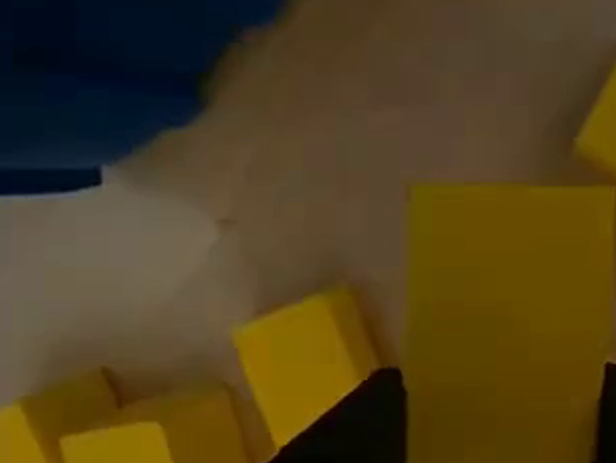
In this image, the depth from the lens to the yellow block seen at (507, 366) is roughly 9.1 centimeters.
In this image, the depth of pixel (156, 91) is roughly 15.6 centimeters.
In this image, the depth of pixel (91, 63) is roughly 13.8 centimeters.
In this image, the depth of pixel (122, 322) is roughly 19.9 centimeters.
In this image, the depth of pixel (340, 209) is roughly 17.0 centimeters.
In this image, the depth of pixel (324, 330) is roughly 15.5 centimeters.
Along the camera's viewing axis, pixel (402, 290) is 16.1 centimeters out.
